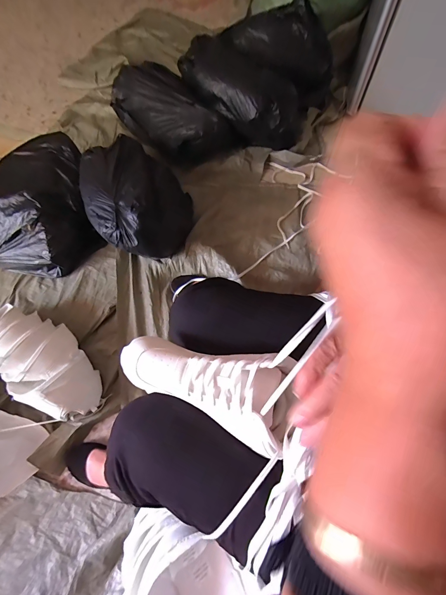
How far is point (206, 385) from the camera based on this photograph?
1.047ft

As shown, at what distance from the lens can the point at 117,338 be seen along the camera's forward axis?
85.9cm

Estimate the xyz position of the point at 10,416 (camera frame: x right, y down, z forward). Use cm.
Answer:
(-54.4, 30.3, 74.3)

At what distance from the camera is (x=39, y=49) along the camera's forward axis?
1.59 meters

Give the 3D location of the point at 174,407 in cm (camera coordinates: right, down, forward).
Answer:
(-5.8, 13.0, 34.5)

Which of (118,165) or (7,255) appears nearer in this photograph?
(118,165)

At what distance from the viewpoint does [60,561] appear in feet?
2.21

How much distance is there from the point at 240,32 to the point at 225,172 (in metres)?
0.53

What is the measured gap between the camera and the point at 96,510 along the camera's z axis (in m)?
0.71

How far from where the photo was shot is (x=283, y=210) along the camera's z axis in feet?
3.56

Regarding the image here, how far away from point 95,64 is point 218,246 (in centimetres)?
135.4

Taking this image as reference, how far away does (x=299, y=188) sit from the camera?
1123mm

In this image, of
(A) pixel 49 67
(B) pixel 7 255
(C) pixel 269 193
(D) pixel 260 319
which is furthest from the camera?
(A) pixel 49 67

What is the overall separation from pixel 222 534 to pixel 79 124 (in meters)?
1.56

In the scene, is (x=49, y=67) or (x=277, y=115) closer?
(x=277, y=115)

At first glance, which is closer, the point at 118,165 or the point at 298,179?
the point at 118,165

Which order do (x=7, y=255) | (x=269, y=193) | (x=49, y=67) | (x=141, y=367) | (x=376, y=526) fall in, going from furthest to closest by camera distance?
(x=49, y=67) → (x=269, y=193) → (x=7, y=255) → (x=141, y=367) → (x=376, y=526)

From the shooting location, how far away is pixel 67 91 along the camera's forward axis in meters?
1.42

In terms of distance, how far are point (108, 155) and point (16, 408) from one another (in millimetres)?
787

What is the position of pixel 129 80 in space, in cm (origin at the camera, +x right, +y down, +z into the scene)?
(-36.4, -84.3, 113.3)

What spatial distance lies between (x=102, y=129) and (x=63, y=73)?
20.40 inches

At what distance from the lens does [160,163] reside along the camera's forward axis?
104.2 cm

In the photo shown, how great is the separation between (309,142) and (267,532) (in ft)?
4.29
